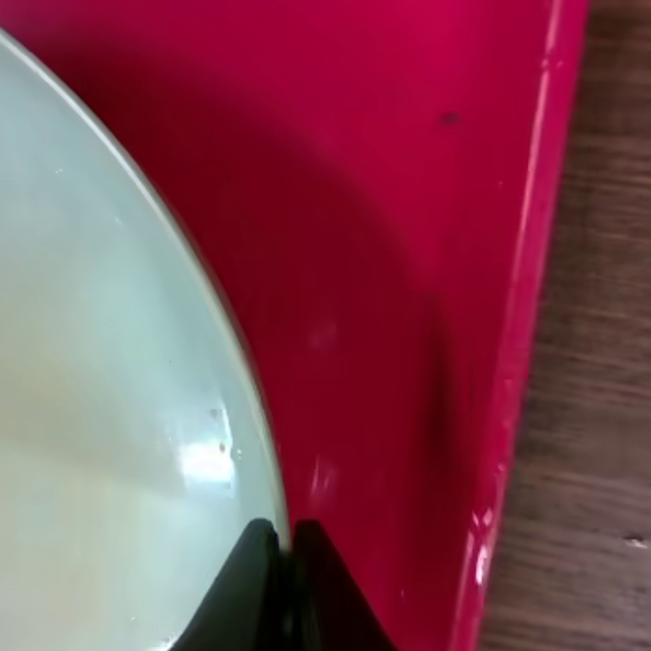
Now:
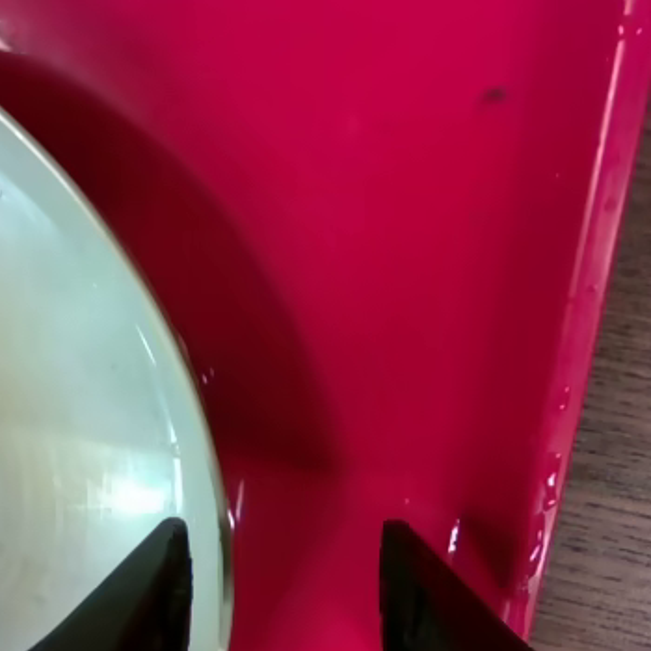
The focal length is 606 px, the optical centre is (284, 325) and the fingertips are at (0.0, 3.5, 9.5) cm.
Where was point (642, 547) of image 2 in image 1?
[589, 514]
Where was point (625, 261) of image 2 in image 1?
[565, 258]
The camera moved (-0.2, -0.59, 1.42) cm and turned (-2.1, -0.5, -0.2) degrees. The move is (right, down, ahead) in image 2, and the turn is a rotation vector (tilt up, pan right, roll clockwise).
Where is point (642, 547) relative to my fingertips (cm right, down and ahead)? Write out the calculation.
Same point in image 1: (589, 514)
Lens distortion: small
Corrected for the turn = (589, 514) rotated by (2.1, 0.5, 0.2) degrees = (592, 492)
Parallax in y = 492 - 547 = -55 px
Pixels from centre = 492 - 325 = 167 px
Depth = (focal length * move down - pixels from centre * move ahead) / parallax = (606 * (-0.59) - 167 * 1.42) / (-55) = (-357.54 - 237.14) / (-55) = -594.68 / (-55) = 10.8 cm
Right of the camera = (x - centre x) * depth / focal length = (642 - 284) * 10.8 / 606 = 6.4 cm
Down from the camera = (y - centre y) * depth / focal length = (547 - 325) * 10.8 / 606 = 4.0 cm
From the fingertips = (right, down, depth) - fingertips = (6.4, 4.0, 10.8) - (0.0, 3.5, 9.5) = (6.4, 0.5, 1.3) cm
Is that point where the fingertips would close? no
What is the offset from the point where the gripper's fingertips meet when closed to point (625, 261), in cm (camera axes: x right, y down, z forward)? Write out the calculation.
Same point in image 1: (565, 258)
Lens distortion: small
Corrected for the turn = (565, 258) rotated by (2.1, 0.5, 0.2) degrees = (573, 236)
Parallax in x = 573 - 625 = -52 px
Pixels from centre = 573 - 284 = 289 px
Depth = (focal length * move right - pixels from centre * move ahead) / parallax = (606 * (-0.2) - 289 * 1.42) / (-52) = (-121.2 - 410.38) / (-52) = -531.58 / (-52) = 10.2 cm
Right of the camera = (x - centre x) * depth / focal length = (625 - 284) * 10.2 / 606 = 5.7 cm
Down from the camera = (y - centre y) * depth / focal length = (261 - 325) * 10.2 / 606 = -1.1 cm
From the fingertips = (right, down, depth) - fingertips = (5.7, -1.1, 10.2) - (0.0, 3.5, 9.5) = (5.7, -4.6, 0.7) cm
Is that point where the fingertips would close? no
